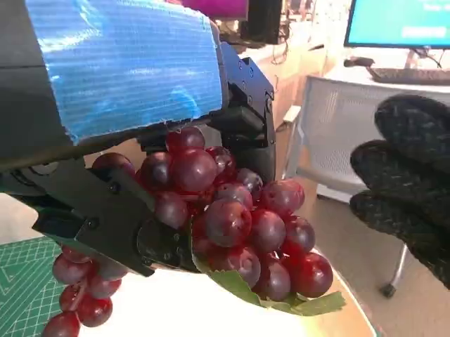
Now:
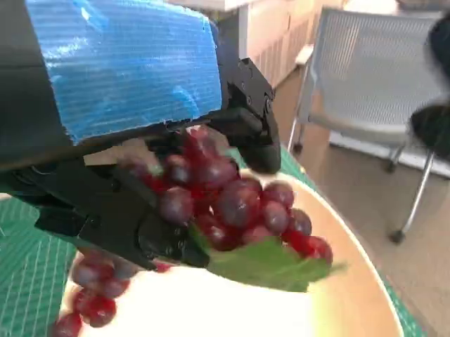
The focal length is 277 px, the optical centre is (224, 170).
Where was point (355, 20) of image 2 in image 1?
[335, 87]
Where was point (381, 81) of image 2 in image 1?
[361, 139]
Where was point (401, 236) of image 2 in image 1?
[392, 290]
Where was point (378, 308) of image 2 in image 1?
out of view
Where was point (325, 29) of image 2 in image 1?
[309, 93]
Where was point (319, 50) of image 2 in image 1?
[305, 111]
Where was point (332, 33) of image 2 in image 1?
[316, 96]
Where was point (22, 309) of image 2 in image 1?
out of view
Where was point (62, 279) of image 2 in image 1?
hidden
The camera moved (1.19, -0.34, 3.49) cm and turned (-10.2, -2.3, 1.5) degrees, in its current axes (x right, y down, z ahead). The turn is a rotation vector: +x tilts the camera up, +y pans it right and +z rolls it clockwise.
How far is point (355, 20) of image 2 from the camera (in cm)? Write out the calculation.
Same point in image 1: (335, 87)
Lens distortion: small
Without the rotation = (335, 87) rotated by (10.2, 2.3, -1.5) degrees = (354, 24)
Disparity in y = 24 − 20 = 4 px, too small to triangulate
Depth by eye ≈ 79.4 cm
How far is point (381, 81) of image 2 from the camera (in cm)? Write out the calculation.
Same point in image 1: (361, 139)
Lens distortion: small
Without the rotation = (361, 139) rotated by (10.2, 2.3, -1.5) degrees = (379, 82)
Disparity in x = 379 − 381 = -2 px, too small to triangulate
Depth by eye ≈ 88.0 cm
